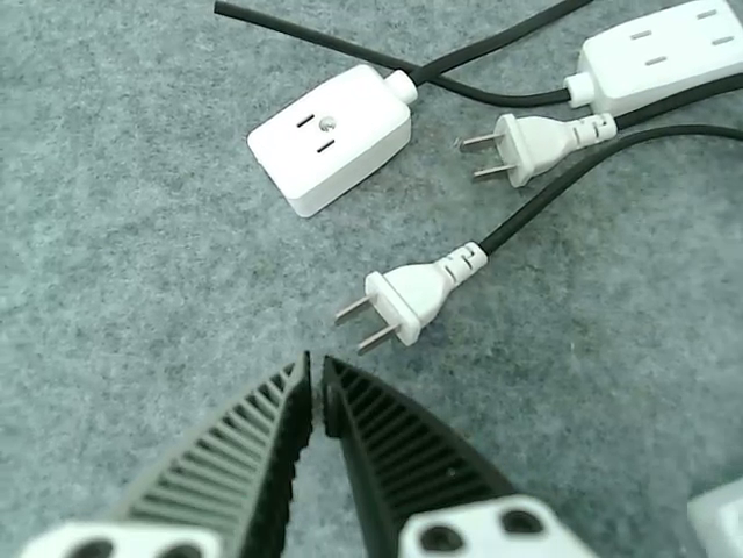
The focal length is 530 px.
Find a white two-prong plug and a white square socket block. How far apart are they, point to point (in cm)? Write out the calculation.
White two-prong plug: at (409, 295), depth ~ 14.3 cm
White square socket block: at (331, 138), depth ~ 15.0 cm
Difference in the image plane ~ 4.9 cm
Depth difference = 15.0 - 14.3 = 0.7 cm
Total distance = sqrt(difference in the image plane**2 + depth difference**2) = sqrt(4.9**2 + 0.7**2) = 4.9 cm
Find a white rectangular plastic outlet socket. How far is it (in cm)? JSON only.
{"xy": [648, 58], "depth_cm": 15.7}
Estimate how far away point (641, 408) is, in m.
0.148
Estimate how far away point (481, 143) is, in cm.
16.3
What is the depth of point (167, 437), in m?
0.143
